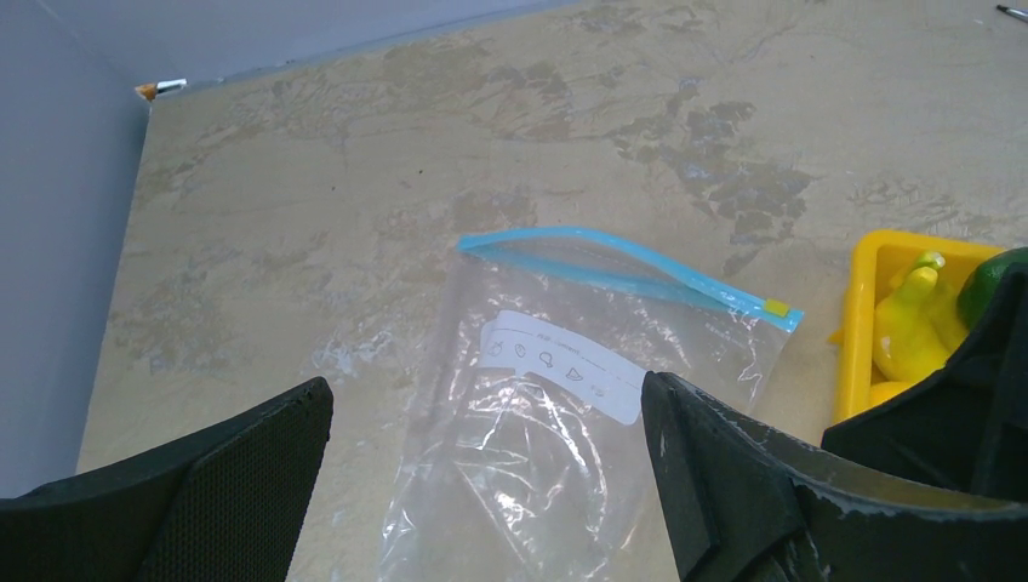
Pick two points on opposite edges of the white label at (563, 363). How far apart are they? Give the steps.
Real span ~ 4.1 cm
Edge pixels: (555, 384), (575, 333)
Span in pixels = sqrt((575 - 555)**2 + (384 - 333)**2) = 55 px
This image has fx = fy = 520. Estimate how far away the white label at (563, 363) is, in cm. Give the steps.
Depth = focal length * real span / span in pixels = 520 * 4.1 / 55 = 38.8 cm
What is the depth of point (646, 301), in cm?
39.6
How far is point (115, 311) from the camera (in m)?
0.462
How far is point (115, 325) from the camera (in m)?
0.455
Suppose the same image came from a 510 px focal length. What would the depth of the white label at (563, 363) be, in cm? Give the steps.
Depth = focal length * real span / span in pixels = 510 * 4.1 / 55 = 38.0 cm
